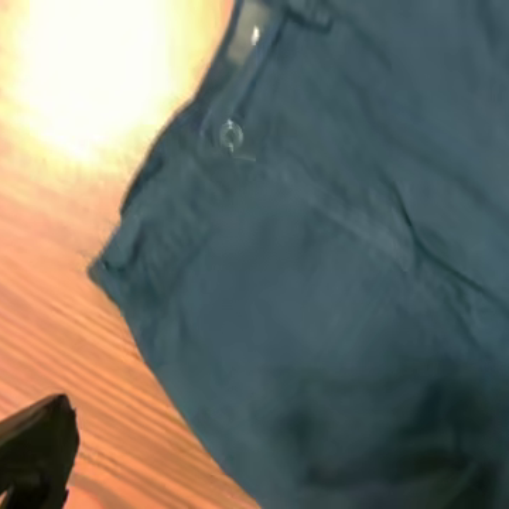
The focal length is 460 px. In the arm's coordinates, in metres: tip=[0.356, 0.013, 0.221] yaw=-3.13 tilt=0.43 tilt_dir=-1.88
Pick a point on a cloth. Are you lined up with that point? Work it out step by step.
Cloth: pixel (437, 209)
Where the gripper would land: (253, 285)
Offset right in the image ≈ 0.136 m
Offset up in the image ≈ 0.055 m
Image right, in the arm's axes = (cos(yaw), sin(yaw)) = (cos(-3.13), sin(-3.13)) = (-1.000, -0.012)
Image up, in the arm's axes = (-sin(yaw), cos(yaw)) = (0.012, -1.000)
Move = offset right * image right + offset up * image up = 0.136 * (-1.000, -0.012) + 0.055 * (0.012, -1.000) = (-0.135, -0.057) m
New position = tip + move = (0.356, 0.013) + (-0.135, -0.057) = (0.221, -0.044) m
Distance to move = sqrt((-0.135)^2 + (-0.057)^2) = 0.147 m
Lined up (within 0.02 m)? 0.147 >= 0.02, so no
